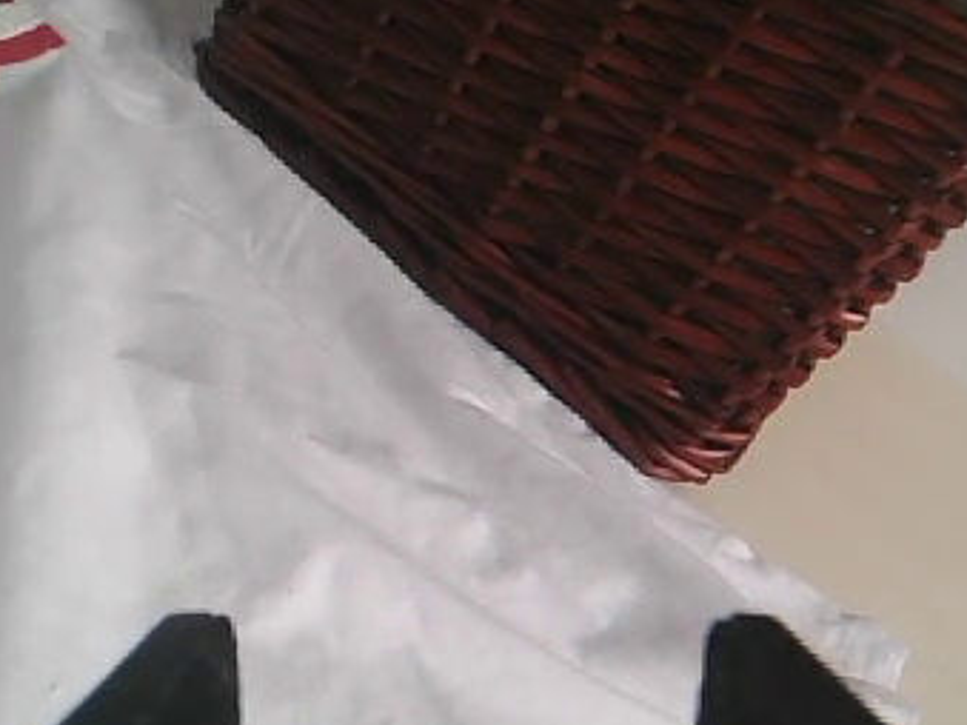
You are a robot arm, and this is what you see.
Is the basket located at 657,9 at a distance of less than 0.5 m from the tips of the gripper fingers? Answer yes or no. yes
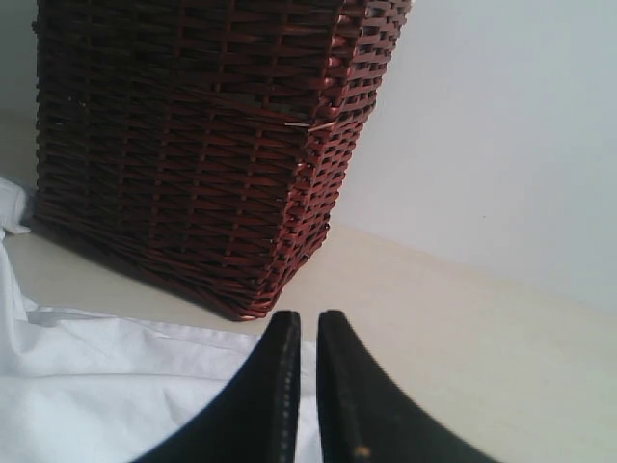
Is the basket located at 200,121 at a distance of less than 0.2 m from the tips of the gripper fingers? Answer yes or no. no
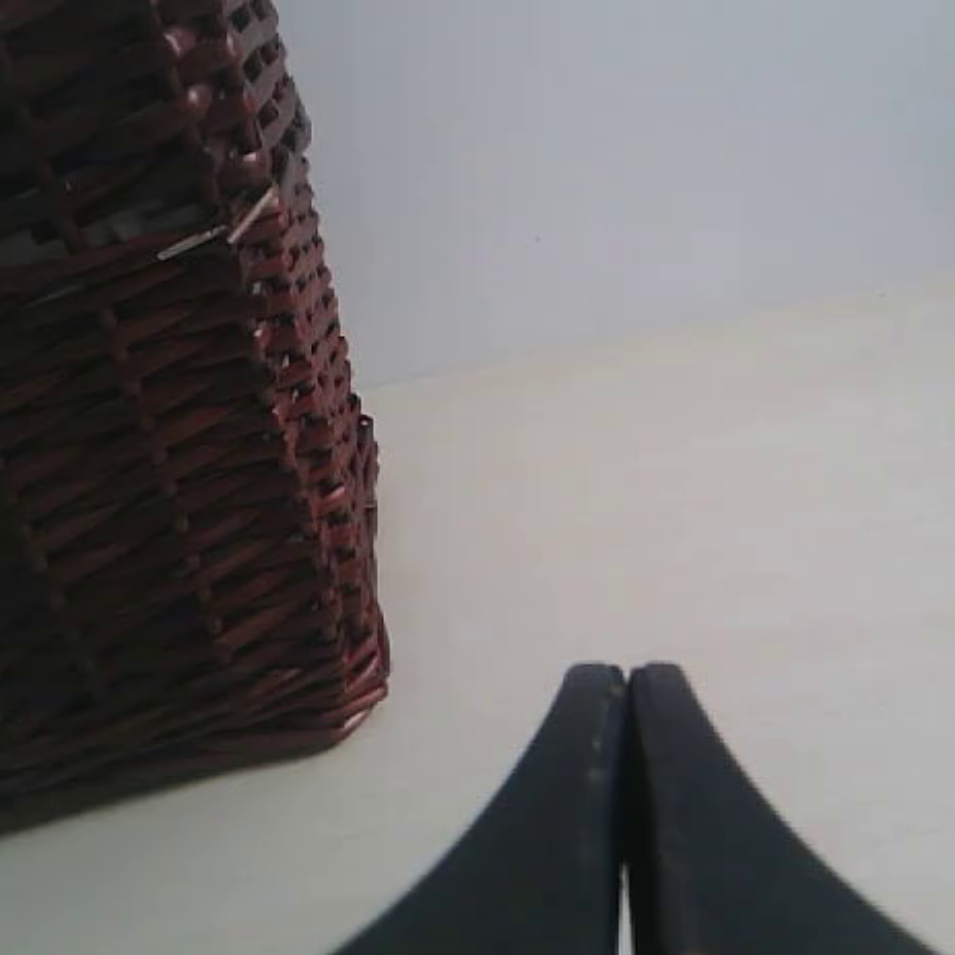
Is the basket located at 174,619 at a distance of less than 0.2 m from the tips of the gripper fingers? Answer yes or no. no
